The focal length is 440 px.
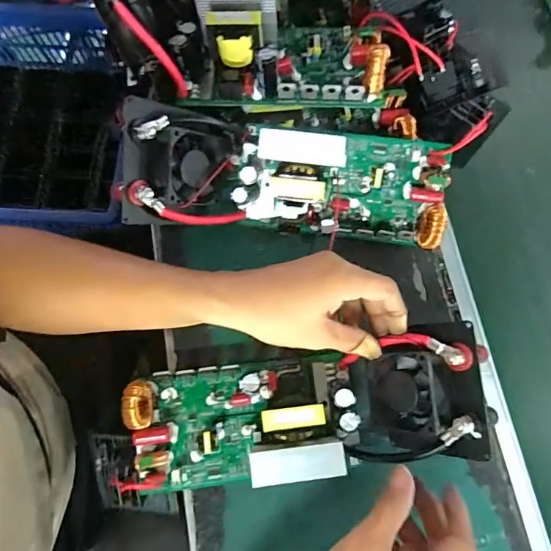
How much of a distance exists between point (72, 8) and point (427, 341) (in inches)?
41.00

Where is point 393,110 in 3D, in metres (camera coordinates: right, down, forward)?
(0.118, -0.164, 0.439)

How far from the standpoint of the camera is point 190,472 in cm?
36.9

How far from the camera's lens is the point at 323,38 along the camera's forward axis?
1.385 ft

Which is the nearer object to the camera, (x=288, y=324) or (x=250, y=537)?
(x=288, y=324)

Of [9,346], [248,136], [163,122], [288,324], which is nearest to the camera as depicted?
[288,324]

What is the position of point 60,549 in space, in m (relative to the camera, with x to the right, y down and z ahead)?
(-0.223, 0.285, 0.458)

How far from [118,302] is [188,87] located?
0.211 m

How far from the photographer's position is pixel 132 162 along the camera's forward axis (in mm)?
361

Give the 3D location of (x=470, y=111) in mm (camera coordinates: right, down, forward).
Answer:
(193, -162, 435)

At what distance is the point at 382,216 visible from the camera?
42.0cm

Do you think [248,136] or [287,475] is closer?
[287,475]

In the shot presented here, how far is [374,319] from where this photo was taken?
36.1 cm

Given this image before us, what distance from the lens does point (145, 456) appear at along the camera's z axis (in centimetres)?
36.3

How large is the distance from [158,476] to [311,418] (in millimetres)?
139

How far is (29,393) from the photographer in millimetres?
473

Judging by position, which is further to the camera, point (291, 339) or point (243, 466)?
point (243, 466)

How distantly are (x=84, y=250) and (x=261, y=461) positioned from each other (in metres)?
0.215

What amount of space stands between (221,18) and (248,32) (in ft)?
0.094

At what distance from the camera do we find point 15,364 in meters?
0.481

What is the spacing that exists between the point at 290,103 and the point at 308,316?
0.200 m

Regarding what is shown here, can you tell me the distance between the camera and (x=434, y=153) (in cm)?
39.2

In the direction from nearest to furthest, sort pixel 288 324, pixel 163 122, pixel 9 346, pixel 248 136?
pixel 288 324, pixel 163 122, pixel 248 136, pixel 9 346
